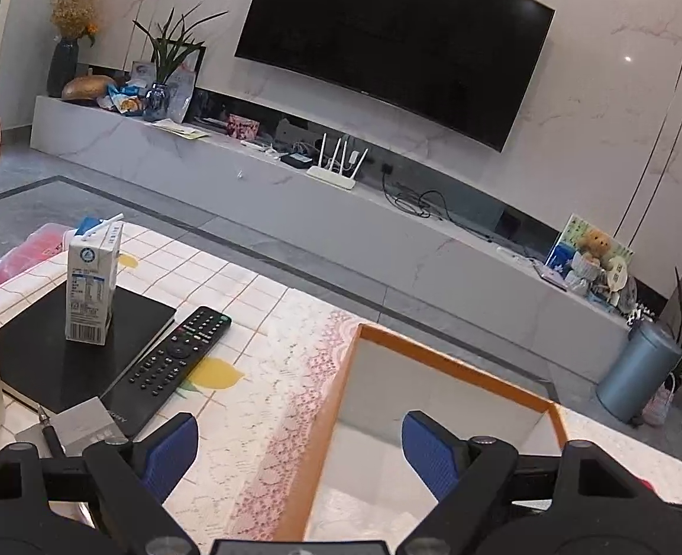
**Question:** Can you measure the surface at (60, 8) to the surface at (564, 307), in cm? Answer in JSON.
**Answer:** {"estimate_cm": 278.0}

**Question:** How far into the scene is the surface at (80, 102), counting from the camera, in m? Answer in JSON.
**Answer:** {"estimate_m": 1.832}

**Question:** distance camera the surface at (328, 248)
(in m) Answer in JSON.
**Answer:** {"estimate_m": 1.846}

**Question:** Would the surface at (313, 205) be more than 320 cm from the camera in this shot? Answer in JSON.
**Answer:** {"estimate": false}

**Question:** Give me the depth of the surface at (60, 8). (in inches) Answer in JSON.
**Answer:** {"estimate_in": 62.4}

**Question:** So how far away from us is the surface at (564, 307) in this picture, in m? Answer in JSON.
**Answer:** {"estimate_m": 1.725}

